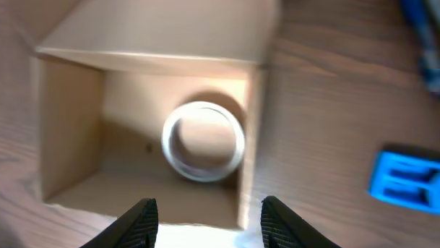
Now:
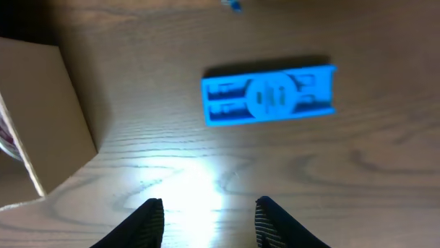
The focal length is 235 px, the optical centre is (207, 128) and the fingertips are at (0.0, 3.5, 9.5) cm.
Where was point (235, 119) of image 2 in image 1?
[406, 201]
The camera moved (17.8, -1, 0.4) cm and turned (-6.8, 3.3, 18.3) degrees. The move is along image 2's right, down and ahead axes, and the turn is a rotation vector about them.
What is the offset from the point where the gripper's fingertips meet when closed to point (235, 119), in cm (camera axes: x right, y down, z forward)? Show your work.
Same point in image 1: (406, 201)
Lens distortion: small
Without the rotation = (406, 201) rotated by (6.8, -3.3, -18.3) degrees = (389, 110)
Shift in x = 389 − 235 = 154 px
Pixels from centre = 389 − 207 = 182 px
Depth = (focal length × move right − pixels from centre × move ahead) ÷ shift = (235 × 17.8 − 182 × 0.4) ÷ 154 = (4183 − 72.8) ÷ 154 = 4110.2 ÷ 154 = 26.7 cm
Right of the camera = (x − centre x) × depth ÷ focal length = (235 − 207) × 26.7 ÷ 235 = 3.2 cm
Down from the camera = (y − centre y) × depth ÷ focal length = (119 − 128) × 26.7 ÷ 235 = -1.0 cm
From the fingertips = (right, down, depth) − fingertips = (3.2, -1.0, 26.7) − (0.0, 3.5, 9.5) = (3.2, -4.5, 17.2) cm
Would closing now pinch that exact spot? no
